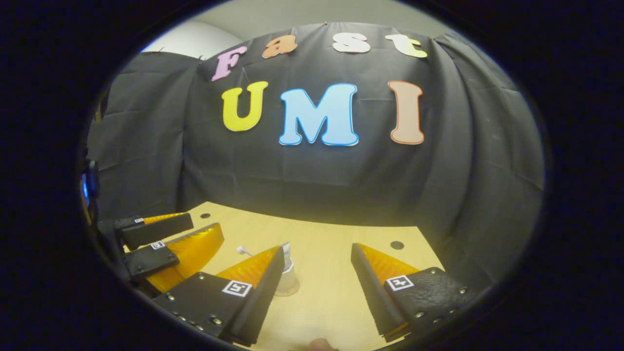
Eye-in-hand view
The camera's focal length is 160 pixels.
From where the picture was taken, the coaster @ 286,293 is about twenty-seven centimetres away.
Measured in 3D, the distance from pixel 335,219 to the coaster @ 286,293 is forty-four centimetres.
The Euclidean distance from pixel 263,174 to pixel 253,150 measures fifteen centimetres.
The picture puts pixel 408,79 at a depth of forty-five centimetres.
